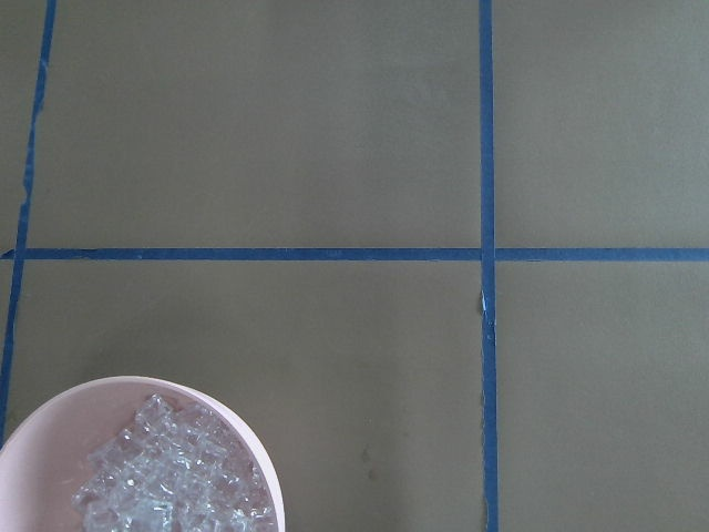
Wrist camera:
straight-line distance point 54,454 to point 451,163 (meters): 0.370
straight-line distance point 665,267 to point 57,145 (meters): 0.525
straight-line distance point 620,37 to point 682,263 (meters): 0.190
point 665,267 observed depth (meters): 0.388
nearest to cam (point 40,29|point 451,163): point 451,163
